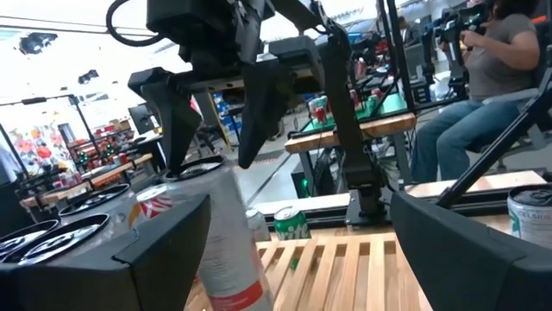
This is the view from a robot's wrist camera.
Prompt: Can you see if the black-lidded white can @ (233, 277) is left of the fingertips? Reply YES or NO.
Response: YES

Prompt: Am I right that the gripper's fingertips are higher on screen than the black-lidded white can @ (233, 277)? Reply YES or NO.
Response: YES

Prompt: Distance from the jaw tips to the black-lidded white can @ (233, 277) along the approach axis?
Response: 2.8 inches

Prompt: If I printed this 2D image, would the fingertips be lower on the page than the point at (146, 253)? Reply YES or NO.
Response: NO

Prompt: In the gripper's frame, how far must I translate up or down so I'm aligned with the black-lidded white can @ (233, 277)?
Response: 4.0 inches down

